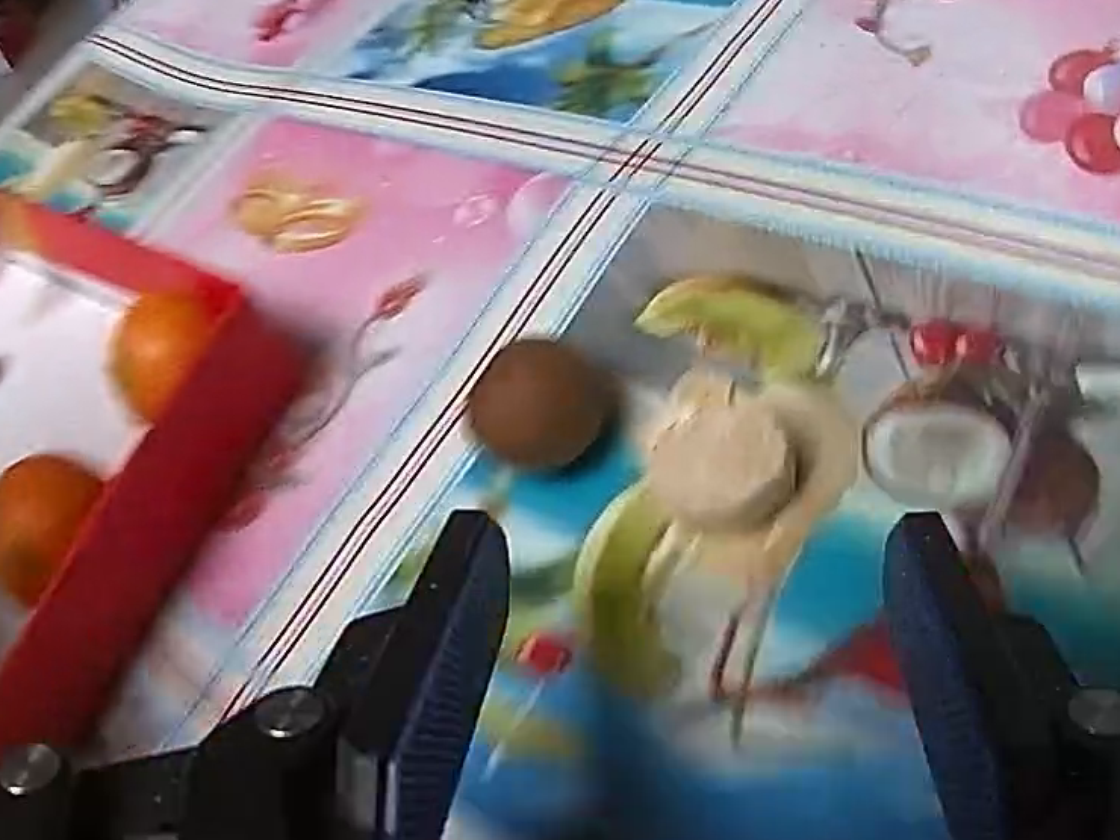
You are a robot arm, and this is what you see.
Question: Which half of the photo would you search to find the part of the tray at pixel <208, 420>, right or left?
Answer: Left.

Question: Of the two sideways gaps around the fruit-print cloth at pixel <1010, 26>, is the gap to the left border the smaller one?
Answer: No.

